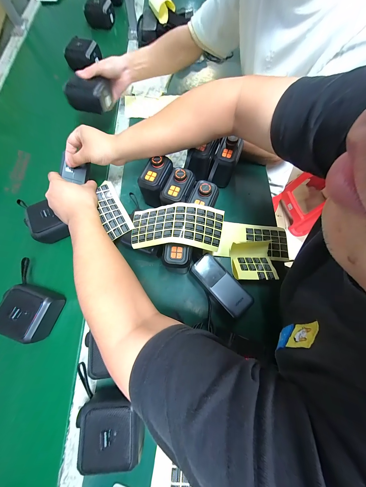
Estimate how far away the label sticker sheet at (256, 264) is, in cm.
37.7
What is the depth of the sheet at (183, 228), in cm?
33.2
